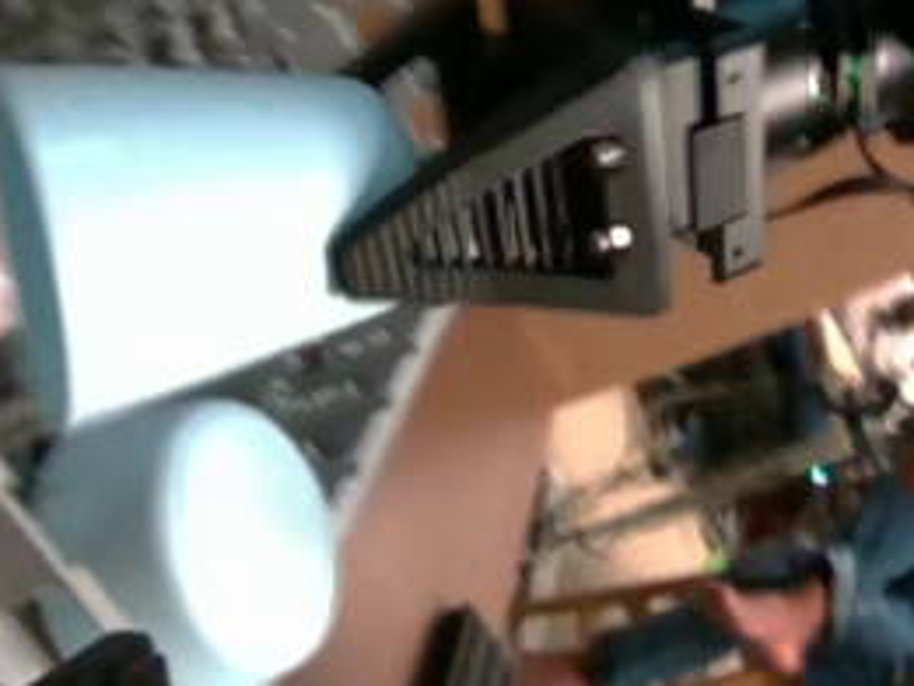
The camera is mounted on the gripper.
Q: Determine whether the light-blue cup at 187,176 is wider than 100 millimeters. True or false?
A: False.
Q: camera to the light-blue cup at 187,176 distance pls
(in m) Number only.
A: 0.215
